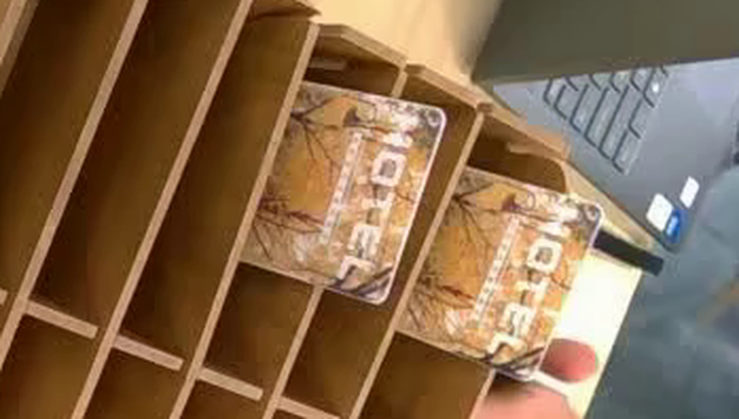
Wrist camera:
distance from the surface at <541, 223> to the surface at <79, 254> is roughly 13 cm
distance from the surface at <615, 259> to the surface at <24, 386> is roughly 43 cm
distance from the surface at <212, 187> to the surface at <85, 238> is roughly 4 cm
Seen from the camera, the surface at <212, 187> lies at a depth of 25 cm.
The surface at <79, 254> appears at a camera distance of 24 cm.
